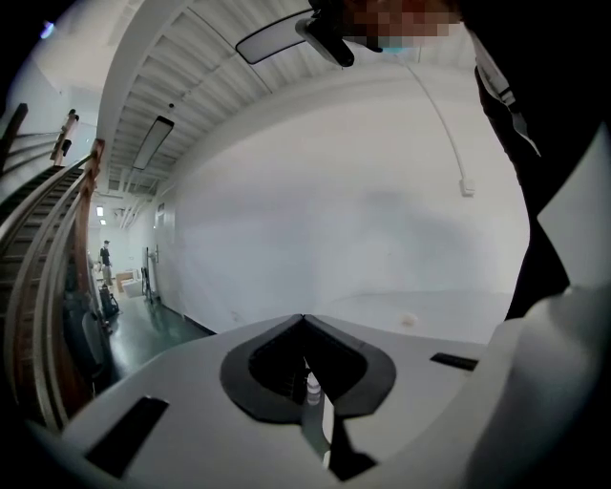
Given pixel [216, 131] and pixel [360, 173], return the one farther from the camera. Pixel [216, 131].
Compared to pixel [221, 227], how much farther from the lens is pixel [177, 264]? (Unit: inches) 16.2 inches.
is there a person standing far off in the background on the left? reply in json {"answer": "yes"}
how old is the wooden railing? can't tell from the photo
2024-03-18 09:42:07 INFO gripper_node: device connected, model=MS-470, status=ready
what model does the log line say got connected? MS-470
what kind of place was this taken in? it's an indoor space with white walls, a ribbed white ceiling and a staircase off to the left.
